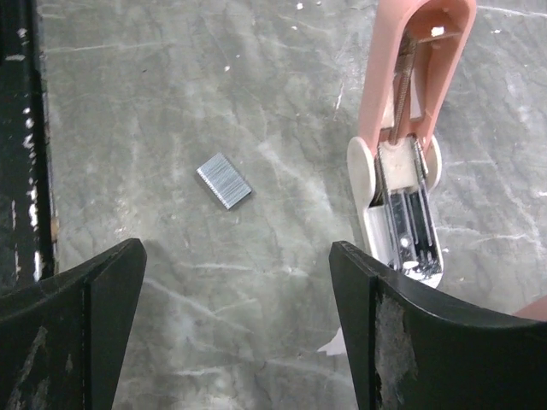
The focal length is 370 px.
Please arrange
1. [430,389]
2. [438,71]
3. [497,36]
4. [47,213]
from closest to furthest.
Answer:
[430,389] < [438,71] < [47,213] < [497,36]

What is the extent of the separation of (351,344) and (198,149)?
9.7 centimetres

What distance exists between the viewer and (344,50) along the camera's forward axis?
167 millimetres

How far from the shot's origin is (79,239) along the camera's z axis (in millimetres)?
151

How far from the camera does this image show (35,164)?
6.02 inches

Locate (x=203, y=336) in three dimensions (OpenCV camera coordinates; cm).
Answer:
(-2.8, 5.3, 14.9)

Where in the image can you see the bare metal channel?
(405, 224)

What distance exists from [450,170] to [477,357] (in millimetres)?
124

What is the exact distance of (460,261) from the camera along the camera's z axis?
0.520ft

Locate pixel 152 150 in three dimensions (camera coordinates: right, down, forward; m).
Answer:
(-0.052, -0.023, 0.157)

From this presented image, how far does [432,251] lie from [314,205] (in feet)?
0.157

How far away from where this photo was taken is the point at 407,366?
78 mm

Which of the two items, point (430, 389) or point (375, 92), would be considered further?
point (375, 92)

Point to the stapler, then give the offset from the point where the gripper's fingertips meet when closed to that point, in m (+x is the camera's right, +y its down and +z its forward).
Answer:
(403,128), offset (0.063, -0.046, -0.010)

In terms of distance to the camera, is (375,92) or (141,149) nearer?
(375,92)

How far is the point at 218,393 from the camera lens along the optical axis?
0.480 feet

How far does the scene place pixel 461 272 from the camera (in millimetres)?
158

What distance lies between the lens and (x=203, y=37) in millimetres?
165
